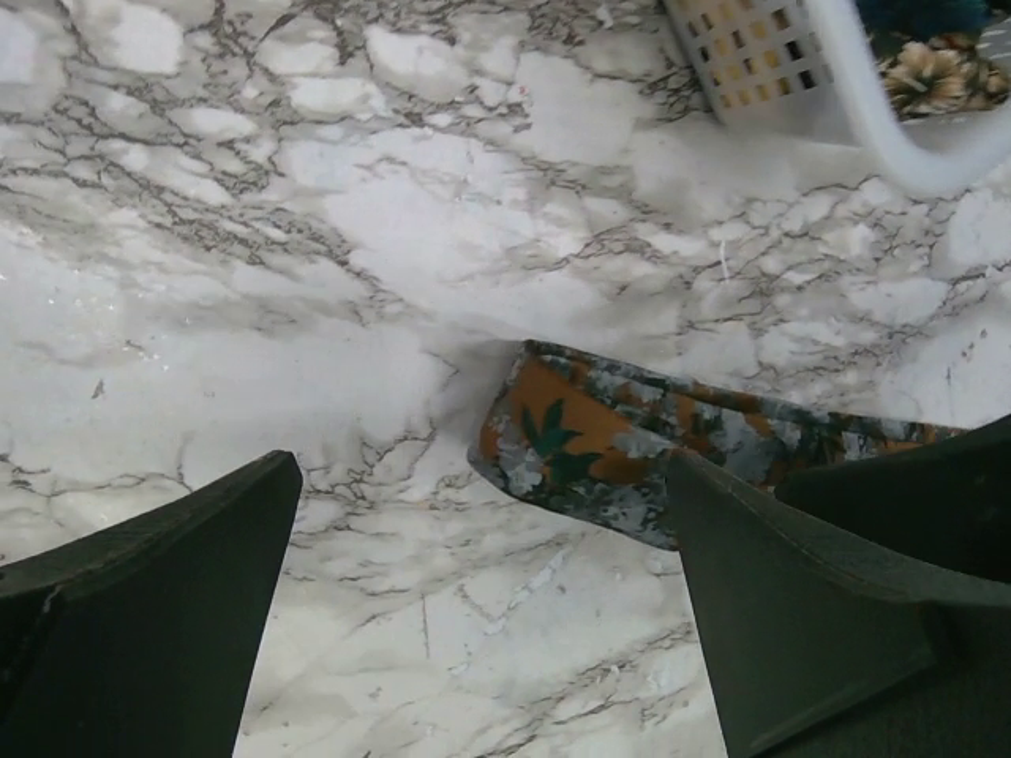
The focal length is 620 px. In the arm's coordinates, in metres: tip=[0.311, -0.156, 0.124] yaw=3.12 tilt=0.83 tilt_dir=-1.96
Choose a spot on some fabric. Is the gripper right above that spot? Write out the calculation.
Fabric: at (580, 430)
Spot straight below the gripper: (394, 404)
Offset right in the picture ≈ 0.053 m
Offset up in the picture ≈ -0.004 m
Picture right, in the arm's axes = (cos(yaw), sin(yaw)) = (cos(3.12), sin(3.12)) = (-1.000, 0.022)
Picture up, in the arm's axes = (-sin(yaw), cos(yaw)) = (-0.022, -1.000)
Move = offset right × picture right + offset up × picture up = 0.053 × (-1.000, 0.022) + (-0.004) × (-0.022, -1.000) = (-0.053, 0.005) m
New position = tip + move = (0.311, -0.156) + (-0.053, 0.005) = (0.258, -0.151) m
Length of the move = √((-0.053)² + 0.005²) = 0.053 m
Lined up (within 0.02 m)? 0.053 ≥ 0.02, so no
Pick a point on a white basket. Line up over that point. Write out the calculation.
White basket: at (787, 67)
Spot straight below the gripper: (394, 404)
Offset right in the picture ≈ 0.120 m
Offset up in the picture ≈ 0.120 m
Picture right, in the arm's axes = (cos(yaw), sin(yaw)) = (cos(3.12), sin(3.12)) = (-1.000, 0.022)
Picture up, in the arm's axes = (-sin(yaw), cos(yaw)) = (-0.022, -1.000)
Move = offset right × picture right + offset up × picture up = 0.120 × (-1.000, 0.022) + 0.120 × (-0.022, -1.000) = (-0.123, -0.117) m
New position = tip + move = (0.311, -0.156) + (-0.123, -0.117) = (0.188, -0.273) m
Length of the move = √((-0.123)² + (-0.117)²) = 0.170 m
Lined up already (within 0.02 m)? 0.170 ≥ 0.02, so no
